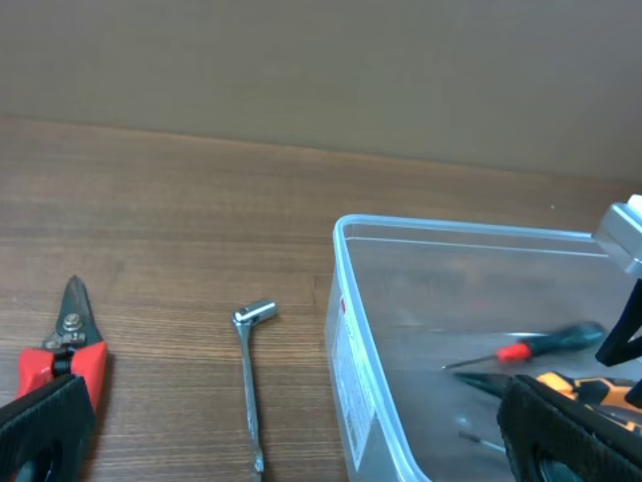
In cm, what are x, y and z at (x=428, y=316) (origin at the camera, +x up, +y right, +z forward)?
(-6.0, 8.4, 34.6)

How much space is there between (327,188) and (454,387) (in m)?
0.289

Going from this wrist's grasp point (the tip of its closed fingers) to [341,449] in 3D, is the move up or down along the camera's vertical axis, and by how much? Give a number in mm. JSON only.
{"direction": "down", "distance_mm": 91}

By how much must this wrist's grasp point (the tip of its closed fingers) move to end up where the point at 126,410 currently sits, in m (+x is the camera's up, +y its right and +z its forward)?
(-0.068, -0.111, 0.158)

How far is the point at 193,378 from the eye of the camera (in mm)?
280

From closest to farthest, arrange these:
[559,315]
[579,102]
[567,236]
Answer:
[567,236]
[559,315]
[579,102]

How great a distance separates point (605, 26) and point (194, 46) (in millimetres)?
523

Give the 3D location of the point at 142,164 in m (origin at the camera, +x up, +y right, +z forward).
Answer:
(0.090, -0.209, 0.498)

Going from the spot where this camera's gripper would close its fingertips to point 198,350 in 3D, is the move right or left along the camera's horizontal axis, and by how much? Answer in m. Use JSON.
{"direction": "left", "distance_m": 0.080}

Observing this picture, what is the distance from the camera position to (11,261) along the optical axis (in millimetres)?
334

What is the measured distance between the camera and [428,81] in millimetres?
587

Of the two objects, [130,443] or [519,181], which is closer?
[130,443]

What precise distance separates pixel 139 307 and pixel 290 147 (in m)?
0.349

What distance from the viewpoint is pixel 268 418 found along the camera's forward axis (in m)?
0.268

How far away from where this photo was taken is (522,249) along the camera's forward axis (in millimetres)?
323

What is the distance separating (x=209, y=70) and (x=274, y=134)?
12.0cm

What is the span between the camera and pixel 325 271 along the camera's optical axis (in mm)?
397

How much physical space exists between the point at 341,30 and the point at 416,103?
14.5 cm

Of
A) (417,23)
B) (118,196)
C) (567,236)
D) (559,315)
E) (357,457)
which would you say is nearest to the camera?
(357,457)

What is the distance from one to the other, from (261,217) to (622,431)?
40.2 centimetres

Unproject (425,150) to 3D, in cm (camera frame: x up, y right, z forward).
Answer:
(13.3, 15.4, 64.9)

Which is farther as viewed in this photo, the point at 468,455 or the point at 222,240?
the point at 222,240

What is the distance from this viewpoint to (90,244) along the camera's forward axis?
368 millimetres

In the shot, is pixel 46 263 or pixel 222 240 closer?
pixel 46 263

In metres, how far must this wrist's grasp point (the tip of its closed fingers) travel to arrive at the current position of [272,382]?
0.207

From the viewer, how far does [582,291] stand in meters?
0.357

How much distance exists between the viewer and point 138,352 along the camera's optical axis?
11.32 inches
